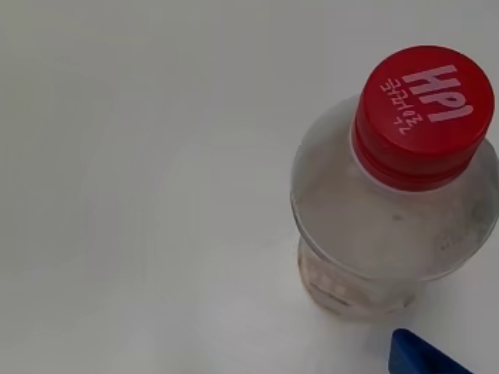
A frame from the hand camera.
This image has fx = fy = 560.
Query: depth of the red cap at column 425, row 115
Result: 12.8 centimeters
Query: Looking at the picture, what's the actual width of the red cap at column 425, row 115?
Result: 2.9 centimeters
